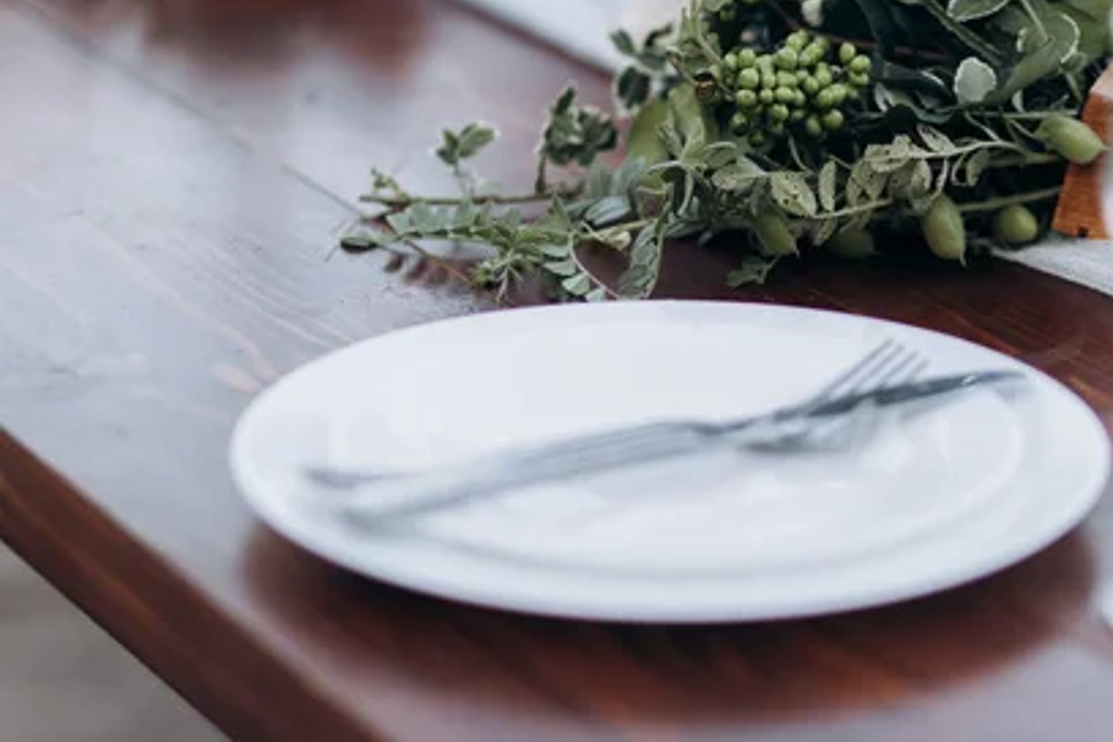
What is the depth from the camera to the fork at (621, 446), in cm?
138.6
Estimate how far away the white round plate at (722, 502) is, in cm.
138.2
